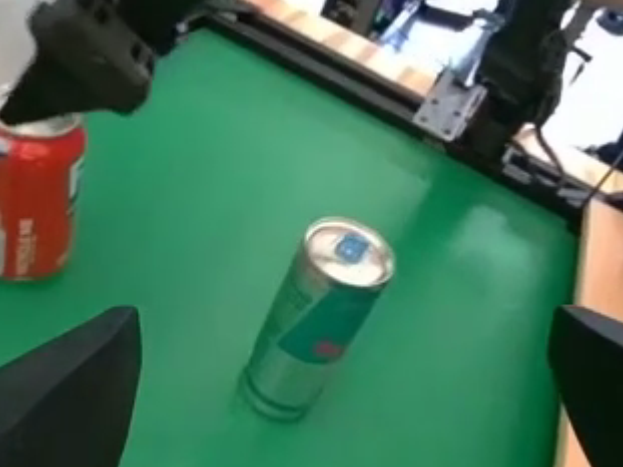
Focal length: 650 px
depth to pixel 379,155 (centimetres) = 72
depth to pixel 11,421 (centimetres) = 7
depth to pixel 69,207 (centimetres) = 40
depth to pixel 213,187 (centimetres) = 58
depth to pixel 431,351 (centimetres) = 53
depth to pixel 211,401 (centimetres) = 42
